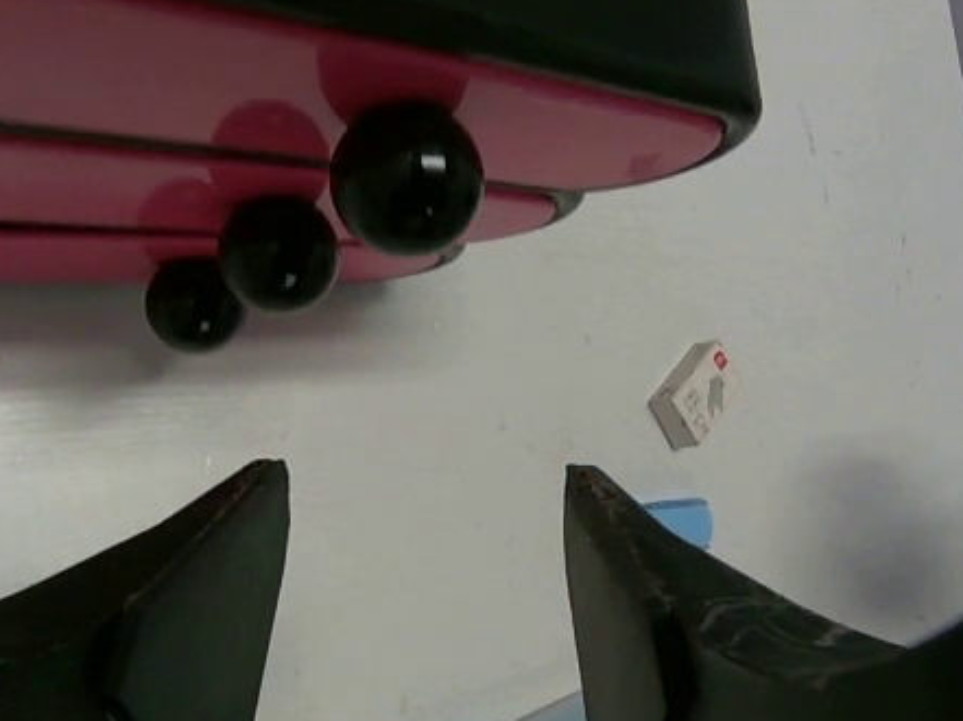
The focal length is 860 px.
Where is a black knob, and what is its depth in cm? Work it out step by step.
Location: (409, 169)
Endpoints: (408, 103), (408, 254)
Span in pixels = 254 − 103 = 151 px
Physical span ≈ 2.8 cm
Depth = focal length × physical span / span in pixels = 860 × 2.8 / 151 = 15.9 cm
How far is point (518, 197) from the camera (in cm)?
23.7
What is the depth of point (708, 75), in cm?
18.1
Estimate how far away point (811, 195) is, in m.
0.560
